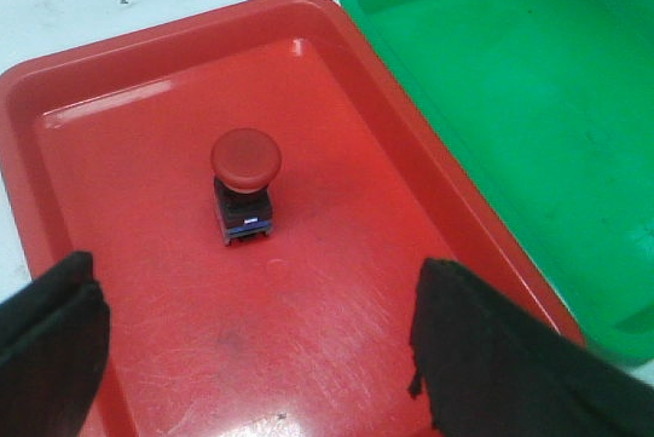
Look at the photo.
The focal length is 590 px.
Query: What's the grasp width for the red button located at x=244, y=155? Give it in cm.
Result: Approximately 3.7 cm.
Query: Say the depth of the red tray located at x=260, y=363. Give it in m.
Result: 0.329 m from the camera.
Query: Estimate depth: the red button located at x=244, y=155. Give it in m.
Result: It's 0.315 m away.
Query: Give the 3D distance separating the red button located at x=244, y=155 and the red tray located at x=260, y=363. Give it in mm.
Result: My estimate is 116 mm.
